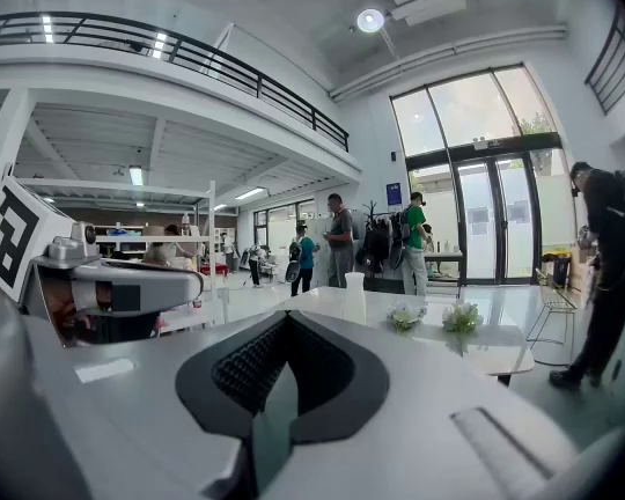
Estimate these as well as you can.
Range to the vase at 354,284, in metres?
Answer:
0.713 m
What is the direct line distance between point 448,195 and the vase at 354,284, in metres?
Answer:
3.614 m
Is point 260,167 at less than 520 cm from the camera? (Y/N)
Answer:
Y
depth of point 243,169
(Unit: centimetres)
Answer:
319.3 cm
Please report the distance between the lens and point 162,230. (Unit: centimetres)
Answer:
129.1 cm
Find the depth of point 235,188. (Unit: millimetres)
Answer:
3740 mm
